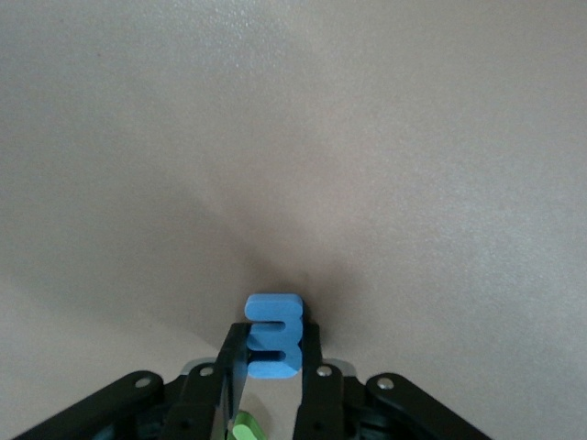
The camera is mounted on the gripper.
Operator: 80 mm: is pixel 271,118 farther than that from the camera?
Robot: yes
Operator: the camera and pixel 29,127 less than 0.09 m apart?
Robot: no
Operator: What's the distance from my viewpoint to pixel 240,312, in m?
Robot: 0.156
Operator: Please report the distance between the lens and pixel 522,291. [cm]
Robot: 14.7
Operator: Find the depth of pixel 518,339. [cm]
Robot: 15.2
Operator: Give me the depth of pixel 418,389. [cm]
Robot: 10.8
